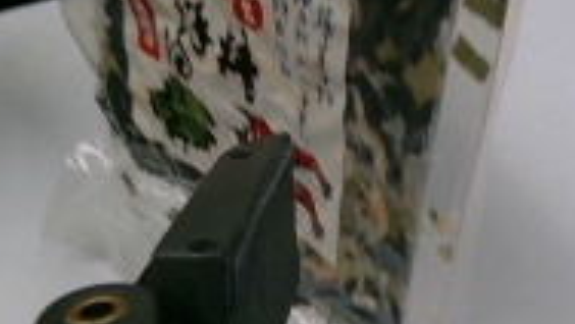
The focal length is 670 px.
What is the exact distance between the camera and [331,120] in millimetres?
165

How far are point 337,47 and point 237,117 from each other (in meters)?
0.048

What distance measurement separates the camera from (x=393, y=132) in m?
0.153

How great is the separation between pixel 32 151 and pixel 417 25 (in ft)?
0.924

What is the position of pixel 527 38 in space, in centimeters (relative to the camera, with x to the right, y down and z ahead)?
(13.7, -7.1, 36.2)

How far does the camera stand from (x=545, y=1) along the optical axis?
0.389m

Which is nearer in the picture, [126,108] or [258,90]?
[258,90]

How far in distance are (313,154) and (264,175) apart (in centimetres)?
8.2

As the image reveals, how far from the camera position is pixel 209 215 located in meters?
0.083

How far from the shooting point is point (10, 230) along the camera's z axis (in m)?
0.330

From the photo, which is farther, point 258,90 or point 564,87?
point 564,87

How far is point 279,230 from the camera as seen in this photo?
94 millimetres

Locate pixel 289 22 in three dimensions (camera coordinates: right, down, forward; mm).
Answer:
(1, -33, 161)

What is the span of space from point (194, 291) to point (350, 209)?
105 millimetres

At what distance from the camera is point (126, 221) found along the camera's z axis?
31.5 cm

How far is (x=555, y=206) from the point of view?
272mm

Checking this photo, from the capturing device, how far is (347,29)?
0.149 m

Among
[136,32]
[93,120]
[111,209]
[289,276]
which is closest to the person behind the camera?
[289,276]

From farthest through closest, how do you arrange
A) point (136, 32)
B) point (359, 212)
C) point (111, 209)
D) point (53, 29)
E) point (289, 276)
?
1. point (53, 29)
2. point (111, 209)
3. point (136, 32)
4. point (359, 212)
5. point (289, 276)

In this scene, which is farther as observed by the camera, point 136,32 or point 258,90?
point 136,32

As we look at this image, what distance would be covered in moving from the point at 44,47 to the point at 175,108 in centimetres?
26.3

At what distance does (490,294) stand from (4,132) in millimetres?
274

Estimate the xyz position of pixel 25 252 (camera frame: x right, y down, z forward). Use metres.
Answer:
(-0.113, 0.039, 0.318)
